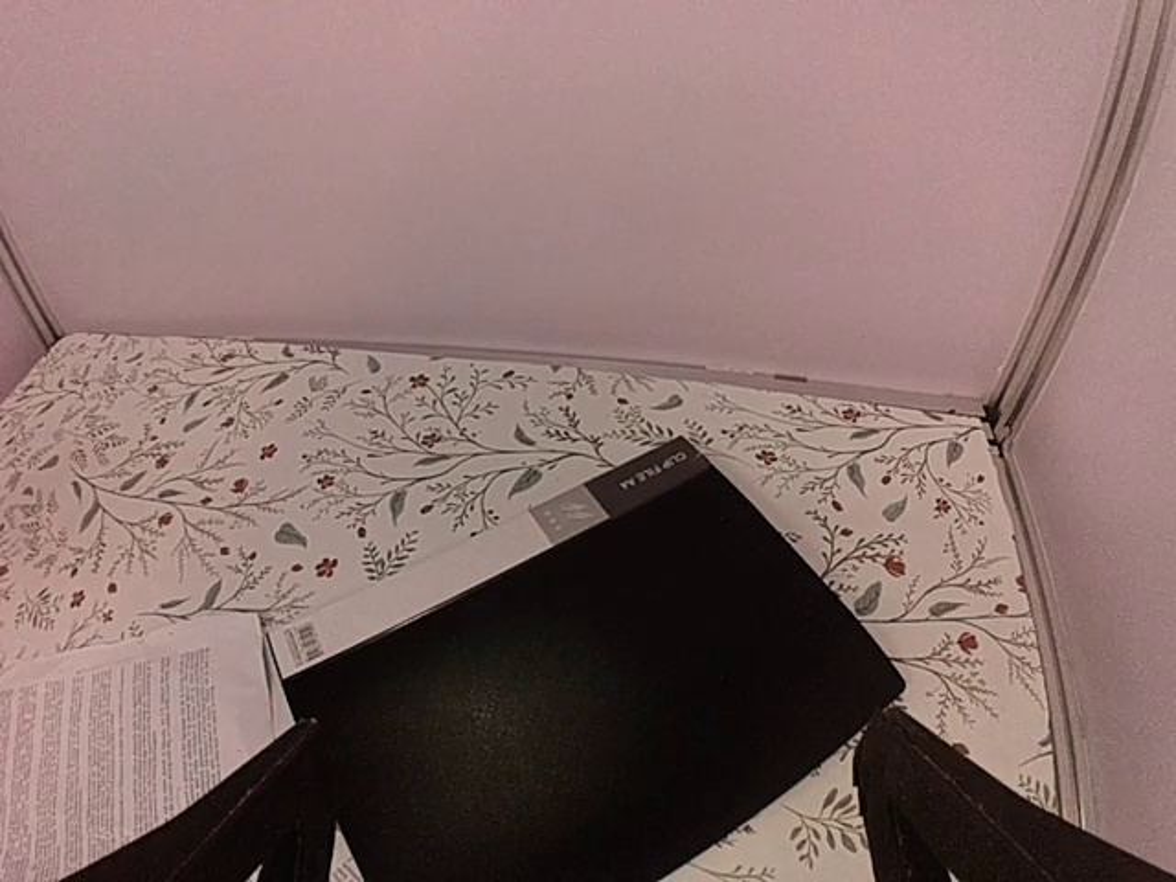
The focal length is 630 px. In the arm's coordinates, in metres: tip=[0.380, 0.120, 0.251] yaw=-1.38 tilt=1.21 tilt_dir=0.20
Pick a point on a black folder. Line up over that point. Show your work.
Black folder: pixel (601, 708)
Going straight down, the gripper lands at: (615, 872)
Offset right in the picture ≈ -0.004 m
Offset up in the picture ≈ 0.090 m
Picture right, in the arm's axes = (cos(yaw), sin(yaw)) = (cos(-1.38), sin(-1.38)) = (0.190, -0.982)
Picture up, in the arm's axes = (-sin(yaw), cos(yaw)) = (0.982, 0.190)
Move = offset right × picture right + offset up × picture up = -0.004 × (0.190, -0.982) + 0.090 × (0.982, 0.190) = (0.088, 0.021) m
New position = tip + move = (0.380, 0.120) + (0.088, 0.021) = (0.468, 0.141) m
Distance to move = √(0.088² + 0.021²) = 0.090 m
Lined up to begin with (within 0.02 m)? 0.090 ≥ 0.02, so no
